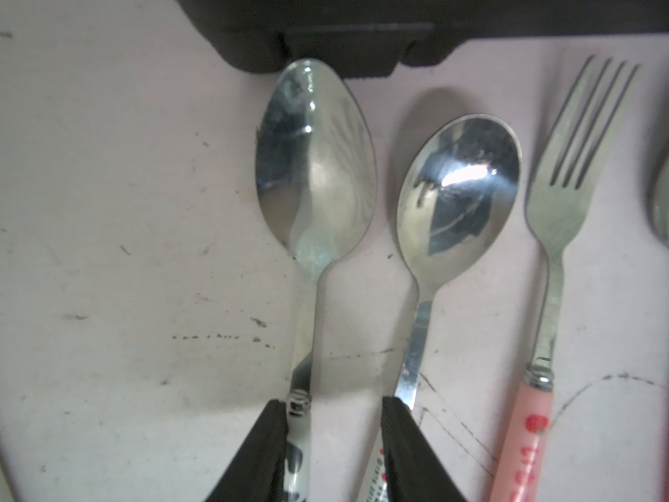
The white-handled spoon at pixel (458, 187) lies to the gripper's right.
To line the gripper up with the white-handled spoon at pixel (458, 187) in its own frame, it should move 3.7 cm right and 6.5 cm up.
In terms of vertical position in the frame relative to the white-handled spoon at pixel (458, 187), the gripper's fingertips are further down.
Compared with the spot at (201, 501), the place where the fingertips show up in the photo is higher.
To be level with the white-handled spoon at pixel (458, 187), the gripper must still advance 1 inch.
